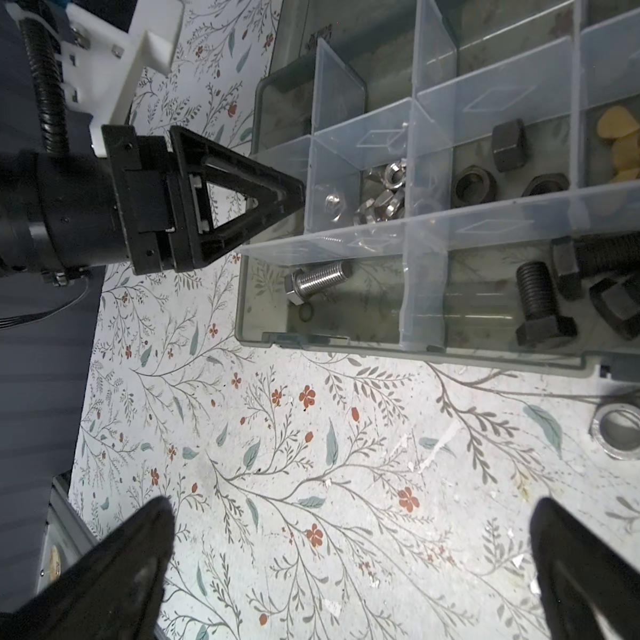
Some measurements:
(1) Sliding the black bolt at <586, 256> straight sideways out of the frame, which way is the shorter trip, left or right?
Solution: right
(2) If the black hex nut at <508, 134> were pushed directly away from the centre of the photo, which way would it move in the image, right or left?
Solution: right
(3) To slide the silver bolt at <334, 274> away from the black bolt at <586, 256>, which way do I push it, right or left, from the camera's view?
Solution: left
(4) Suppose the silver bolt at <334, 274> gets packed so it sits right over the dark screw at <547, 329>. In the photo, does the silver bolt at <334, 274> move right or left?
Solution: right
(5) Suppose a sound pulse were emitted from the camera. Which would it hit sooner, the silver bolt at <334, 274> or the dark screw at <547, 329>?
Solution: the dark screw
